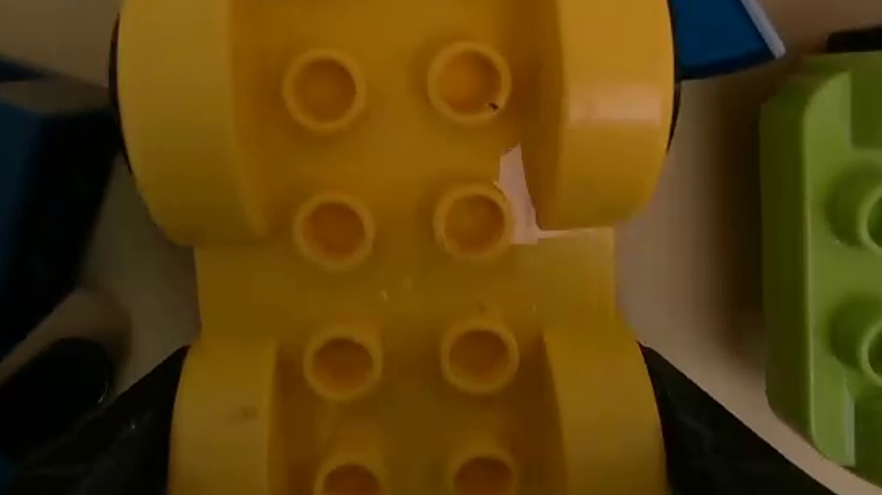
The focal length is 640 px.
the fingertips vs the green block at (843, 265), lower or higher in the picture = lower
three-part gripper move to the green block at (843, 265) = 5.3 centimeters right / 2.7 centimeters up / 0.7 centimeters back
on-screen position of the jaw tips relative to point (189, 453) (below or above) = above
